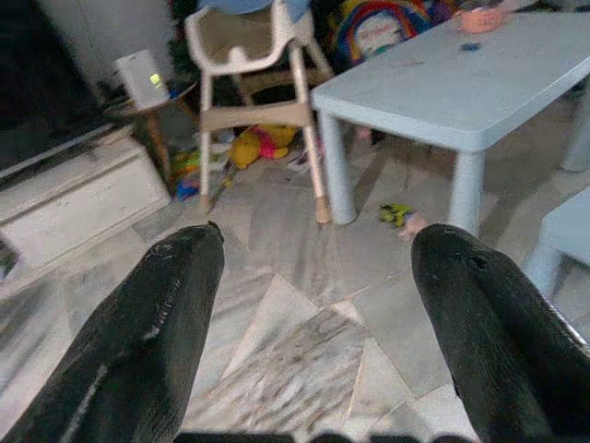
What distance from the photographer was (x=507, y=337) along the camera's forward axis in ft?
0.201

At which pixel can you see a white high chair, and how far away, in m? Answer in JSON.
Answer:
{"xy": [248, 56], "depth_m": 1.250}

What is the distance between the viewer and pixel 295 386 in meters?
0.865

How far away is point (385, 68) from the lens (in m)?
1.020

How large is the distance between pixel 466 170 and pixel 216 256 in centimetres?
75.8

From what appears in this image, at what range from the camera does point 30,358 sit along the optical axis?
1093mm

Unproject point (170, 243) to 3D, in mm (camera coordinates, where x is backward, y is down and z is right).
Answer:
(-79, 5, -27)

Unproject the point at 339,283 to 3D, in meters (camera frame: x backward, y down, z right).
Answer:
(-1.058, 0.176, 0.117)

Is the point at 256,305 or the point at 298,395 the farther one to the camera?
the point at 256,305

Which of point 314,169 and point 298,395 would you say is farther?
point 314,169

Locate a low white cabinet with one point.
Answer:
(75, 198)

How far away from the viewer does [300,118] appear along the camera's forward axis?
1218mm

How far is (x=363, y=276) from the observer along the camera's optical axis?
3.476 feet

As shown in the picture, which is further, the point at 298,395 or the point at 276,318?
the point at 276,318

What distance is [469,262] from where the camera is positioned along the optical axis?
0.074 m

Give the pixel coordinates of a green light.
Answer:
[155,79]

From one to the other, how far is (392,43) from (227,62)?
1.890 feet

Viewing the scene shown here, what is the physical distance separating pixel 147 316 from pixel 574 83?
40.60 inches

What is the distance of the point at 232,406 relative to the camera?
0.857 metres
